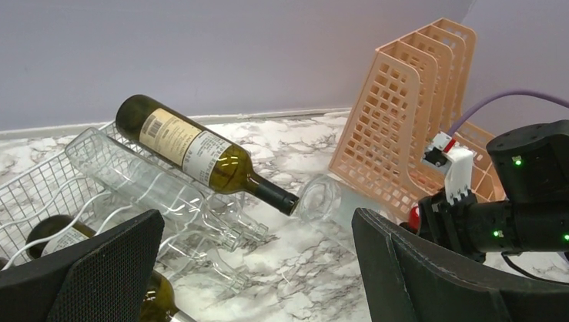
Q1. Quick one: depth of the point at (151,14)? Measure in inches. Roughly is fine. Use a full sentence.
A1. Looking through the camera, the point at (151,14) is about 24 in away.

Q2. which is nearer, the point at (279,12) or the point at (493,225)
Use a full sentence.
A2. Of the point at (493,225) and the point at (279,12), the one nearer the lens is the point at (493,225).

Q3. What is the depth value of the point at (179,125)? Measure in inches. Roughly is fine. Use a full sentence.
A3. From the viewpoint of this photo, the point at (179,125) is 18 in away.

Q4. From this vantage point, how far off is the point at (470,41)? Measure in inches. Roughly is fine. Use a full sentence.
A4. Relative to the camera, the point at (470,41) sits at a depth of 29 in.

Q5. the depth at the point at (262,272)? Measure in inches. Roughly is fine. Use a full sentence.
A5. Seen from the camera, the point at (262,272) lies at a depth of 21 in.

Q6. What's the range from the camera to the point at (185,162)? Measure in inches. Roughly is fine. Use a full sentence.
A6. The camera sees the point at (185,162) at a depth of 18 in.

